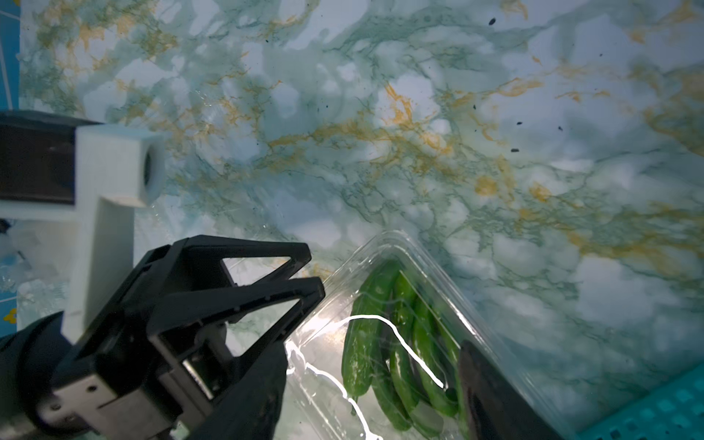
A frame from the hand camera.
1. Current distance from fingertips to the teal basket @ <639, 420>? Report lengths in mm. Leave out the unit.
174
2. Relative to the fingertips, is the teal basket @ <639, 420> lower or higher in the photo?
lower
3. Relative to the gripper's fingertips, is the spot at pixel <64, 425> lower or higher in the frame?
lower
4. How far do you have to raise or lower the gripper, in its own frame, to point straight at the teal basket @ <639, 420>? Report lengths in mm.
down 74
